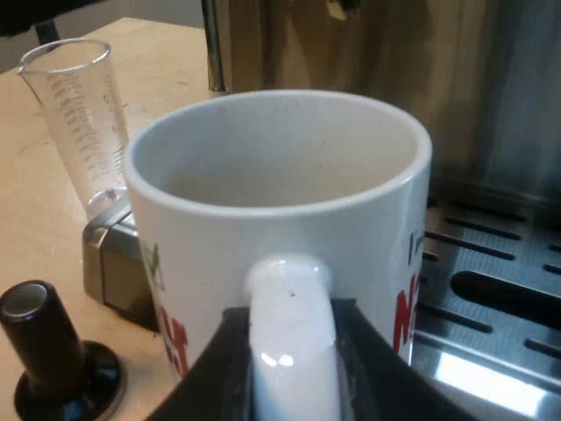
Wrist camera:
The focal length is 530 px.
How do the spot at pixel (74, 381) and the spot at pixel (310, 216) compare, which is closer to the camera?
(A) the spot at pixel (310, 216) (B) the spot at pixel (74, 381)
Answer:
(A)
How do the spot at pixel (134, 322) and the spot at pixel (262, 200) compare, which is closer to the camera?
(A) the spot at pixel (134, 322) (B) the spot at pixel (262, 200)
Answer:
(B)
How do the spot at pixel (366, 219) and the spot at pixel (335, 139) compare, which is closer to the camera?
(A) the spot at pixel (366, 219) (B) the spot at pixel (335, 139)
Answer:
(A)
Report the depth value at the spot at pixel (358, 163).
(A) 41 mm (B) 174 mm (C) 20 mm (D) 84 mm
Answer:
(B)
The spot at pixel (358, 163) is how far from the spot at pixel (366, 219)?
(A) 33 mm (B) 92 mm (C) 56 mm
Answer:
(C)
